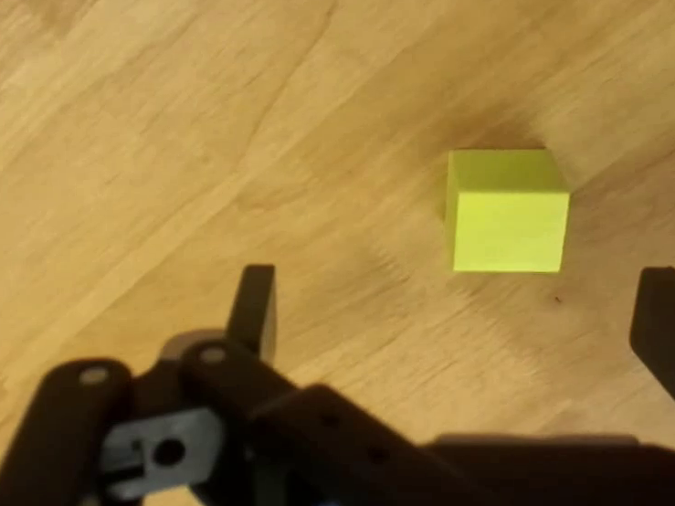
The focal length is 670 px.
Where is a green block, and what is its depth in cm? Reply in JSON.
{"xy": [504, 183], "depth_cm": 21.0}
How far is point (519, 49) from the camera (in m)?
0.216
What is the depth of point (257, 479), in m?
0.097
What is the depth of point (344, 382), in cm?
27.0
